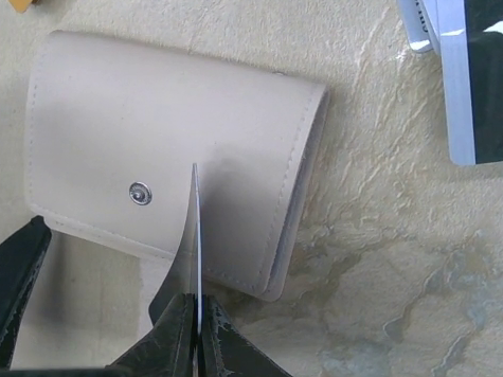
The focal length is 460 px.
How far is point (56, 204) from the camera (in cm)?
18.5
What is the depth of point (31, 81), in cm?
17.5
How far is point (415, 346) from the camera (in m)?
0.154
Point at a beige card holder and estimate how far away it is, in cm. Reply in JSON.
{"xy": [141, 110], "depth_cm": 15.7}
